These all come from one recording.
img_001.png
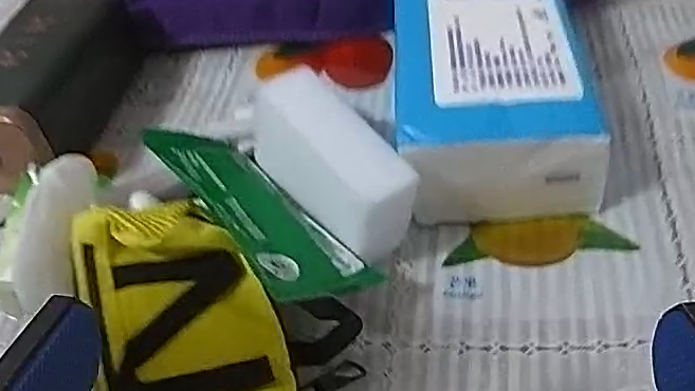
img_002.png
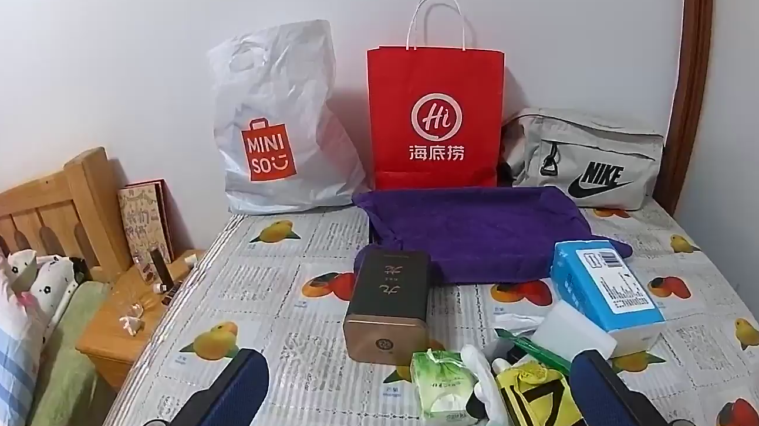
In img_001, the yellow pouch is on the left.
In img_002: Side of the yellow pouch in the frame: right.
